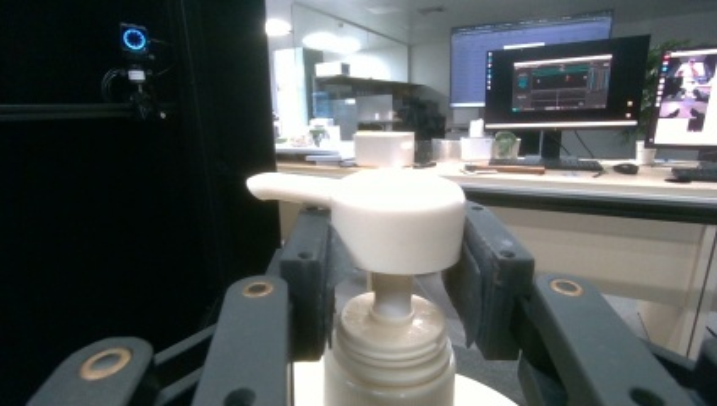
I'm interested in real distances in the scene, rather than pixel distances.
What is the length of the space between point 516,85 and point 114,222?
1675 mm

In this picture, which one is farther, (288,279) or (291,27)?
(291,27)

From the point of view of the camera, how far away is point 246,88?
4.171 feet

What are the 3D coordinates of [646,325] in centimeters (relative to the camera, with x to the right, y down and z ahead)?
(129.2, 54.7, 163.1)

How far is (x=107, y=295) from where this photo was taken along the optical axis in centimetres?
118.7

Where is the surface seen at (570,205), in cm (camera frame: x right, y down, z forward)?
(51.2, 0.5, 87.9)

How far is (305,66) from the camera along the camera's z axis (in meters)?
4.511

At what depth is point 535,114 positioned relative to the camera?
1.641m

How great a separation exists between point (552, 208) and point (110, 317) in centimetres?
138.3

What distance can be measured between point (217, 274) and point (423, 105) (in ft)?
10.853

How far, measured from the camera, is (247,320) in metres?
0.061

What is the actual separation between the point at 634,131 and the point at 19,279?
219.6 cm

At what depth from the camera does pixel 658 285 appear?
4.132ft

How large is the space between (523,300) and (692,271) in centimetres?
158.1

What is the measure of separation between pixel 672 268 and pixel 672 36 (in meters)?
3.351

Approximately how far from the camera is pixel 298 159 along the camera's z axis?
1.829 m

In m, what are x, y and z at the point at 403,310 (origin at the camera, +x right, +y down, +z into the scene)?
(0.011, 0.026, 0.091)

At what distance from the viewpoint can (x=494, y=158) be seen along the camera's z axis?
1.746 meters

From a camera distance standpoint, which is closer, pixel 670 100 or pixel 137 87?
pixel 137 87

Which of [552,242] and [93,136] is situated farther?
[552,242]

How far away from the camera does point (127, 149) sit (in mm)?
1163

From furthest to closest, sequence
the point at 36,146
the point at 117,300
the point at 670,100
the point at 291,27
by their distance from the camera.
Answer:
1. the point at 291,27
2. the point at 670,100
3. the point at 117,300
4. the point at 36,146

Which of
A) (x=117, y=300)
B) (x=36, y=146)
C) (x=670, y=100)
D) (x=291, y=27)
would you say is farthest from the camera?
(x=291, y=27)
